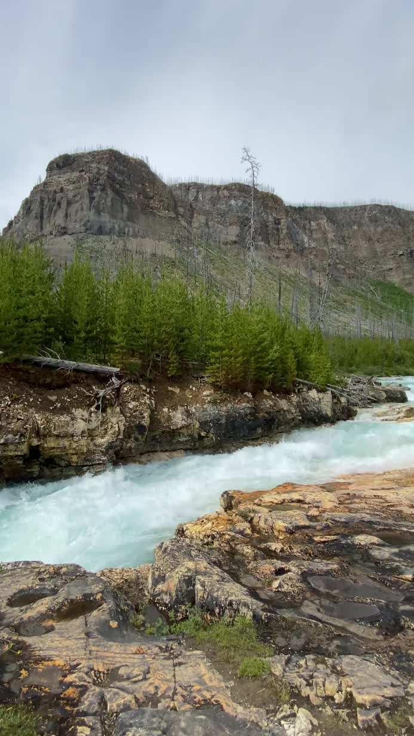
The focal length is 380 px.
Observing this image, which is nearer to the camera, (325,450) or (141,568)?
(141,568)

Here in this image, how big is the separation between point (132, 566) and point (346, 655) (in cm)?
609

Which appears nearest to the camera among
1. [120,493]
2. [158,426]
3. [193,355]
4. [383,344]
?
[120,493]

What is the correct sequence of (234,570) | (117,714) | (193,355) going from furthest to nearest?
(193,355), (234,570), (117,714)

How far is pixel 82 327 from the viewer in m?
19.8

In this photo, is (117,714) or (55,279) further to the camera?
(55,279)

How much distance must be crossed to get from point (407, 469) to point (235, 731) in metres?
13.8

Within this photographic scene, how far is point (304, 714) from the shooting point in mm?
4186

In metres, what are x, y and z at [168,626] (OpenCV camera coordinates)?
(-0.62, 4.20, 6.17)

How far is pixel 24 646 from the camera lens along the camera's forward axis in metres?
5.23

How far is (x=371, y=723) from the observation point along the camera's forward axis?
13.3 ft

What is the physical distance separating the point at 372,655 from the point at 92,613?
413cm

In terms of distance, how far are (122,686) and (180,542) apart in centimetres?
408

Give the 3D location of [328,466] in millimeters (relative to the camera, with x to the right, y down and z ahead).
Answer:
(5692, 4609, 17724)

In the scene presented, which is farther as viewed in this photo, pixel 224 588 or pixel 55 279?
pixel 55 279

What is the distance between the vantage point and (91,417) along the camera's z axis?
1688 cm

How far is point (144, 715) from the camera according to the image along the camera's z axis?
4.19m

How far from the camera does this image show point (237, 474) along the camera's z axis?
17179 mm

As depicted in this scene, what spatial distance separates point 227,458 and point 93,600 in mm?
13136

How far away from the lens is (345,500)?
11774mm

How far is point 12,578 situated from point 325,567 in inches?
238

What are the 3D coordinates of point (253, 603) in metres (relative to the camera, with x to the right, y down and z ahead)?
(0.76, 3.85, 6.20)

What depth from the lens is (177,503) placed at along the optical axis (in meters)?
14.2
